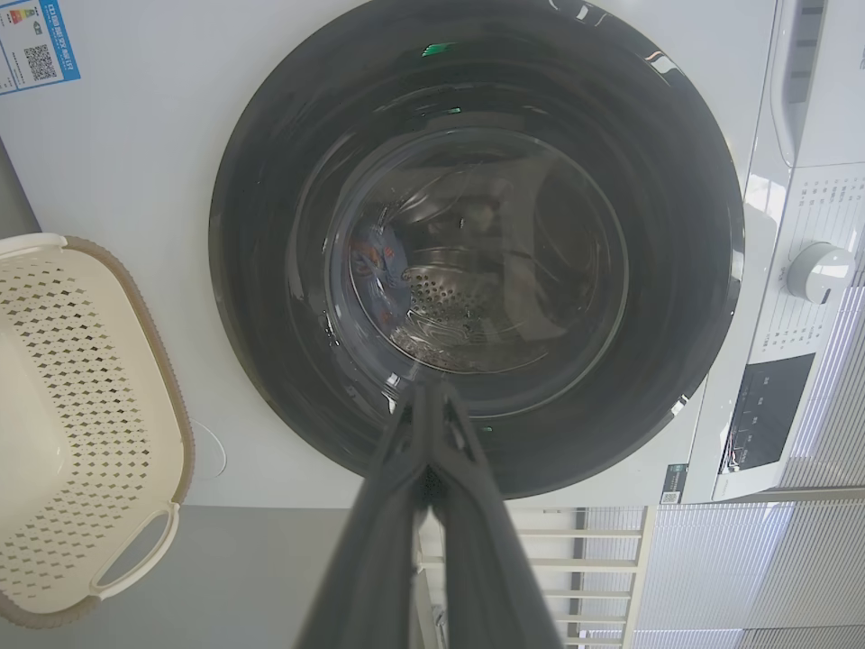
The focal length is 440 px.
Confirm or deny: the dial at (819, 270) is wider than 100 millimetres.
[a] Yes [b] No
[b] No
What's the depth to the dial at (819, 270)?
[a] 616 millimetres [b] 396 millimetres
[b] 396 millimetres
